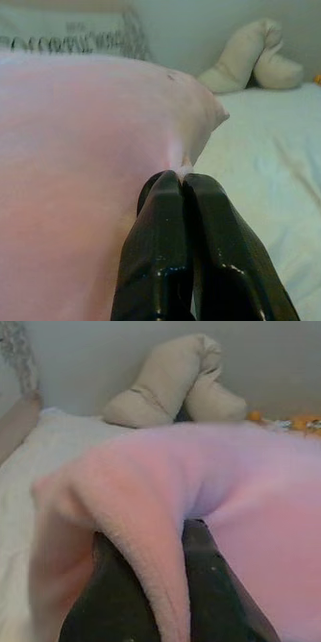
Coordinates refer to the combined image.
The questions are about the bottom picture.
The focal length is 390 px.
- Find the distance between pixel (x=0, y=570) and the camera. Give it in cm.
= 52.3
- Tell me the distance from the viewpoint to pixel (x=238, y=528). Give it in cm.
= 10.9
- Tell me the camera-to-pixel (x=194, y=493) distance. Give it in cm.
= 10.0
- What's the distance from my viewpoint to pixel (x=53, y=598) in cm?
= 11.4
